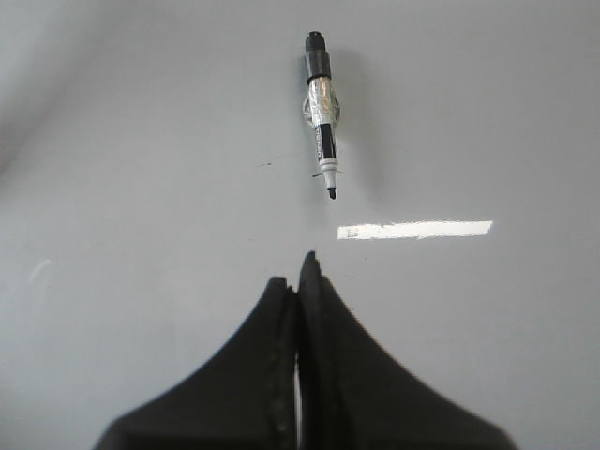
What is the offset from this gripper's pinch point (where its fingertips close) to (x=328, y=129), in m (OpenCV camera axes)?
(0.022, -0.091, 0.235)

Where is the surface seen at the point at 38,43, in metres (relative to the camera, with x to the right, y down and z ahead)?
(-0.218, -0.135, 0.389)

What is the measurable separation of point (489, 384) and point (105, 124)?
1.190 ft

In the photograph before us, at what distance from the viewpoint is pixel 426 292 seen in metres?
0.355

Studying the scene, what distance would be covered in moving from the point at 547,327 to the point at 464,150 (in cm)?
14.7

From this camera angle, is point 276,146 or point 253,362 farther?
point 276,146

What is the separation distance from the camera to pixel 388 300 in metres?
0.355

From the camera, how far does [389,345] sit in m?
0.350

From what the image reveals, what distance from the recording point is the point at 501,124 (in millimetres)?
374

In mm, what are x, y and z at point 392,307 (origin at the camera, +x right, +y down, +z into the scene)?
(70, 78, 355)

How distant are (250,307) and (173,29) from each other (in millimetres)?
238

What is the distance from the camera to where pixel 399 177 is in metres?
0.370

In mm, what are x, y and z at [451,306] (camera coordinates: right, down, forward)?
(115, 76, 353)

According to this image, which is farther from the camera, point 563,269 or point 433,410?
point 563,269

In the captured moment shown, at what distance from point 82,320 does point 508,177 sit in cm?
35.1

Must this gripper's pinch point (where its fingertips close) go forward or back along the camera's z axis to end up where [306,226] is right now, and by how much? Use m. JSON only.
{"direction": "forward", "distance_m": 0.251}

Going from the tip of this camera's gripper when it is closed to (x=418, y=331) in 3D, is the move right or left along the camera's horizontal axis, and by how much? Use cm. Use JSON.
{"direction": "right", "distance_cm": 9.0}

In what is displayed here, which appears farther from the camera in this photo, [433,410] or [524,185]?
[524,185]

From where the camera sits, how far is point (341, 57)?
383 mm

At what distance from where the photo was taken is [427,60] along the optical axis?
382 millimetres

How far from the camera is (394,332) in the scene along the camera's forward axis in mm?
352

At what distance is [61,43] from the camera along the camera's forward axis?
38.9 centimetres

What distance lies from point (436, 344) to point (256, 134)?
0.708 ft

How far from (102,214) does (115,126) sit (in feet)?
0.241

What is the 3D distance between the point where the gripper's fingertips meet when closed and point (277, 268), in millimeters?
247
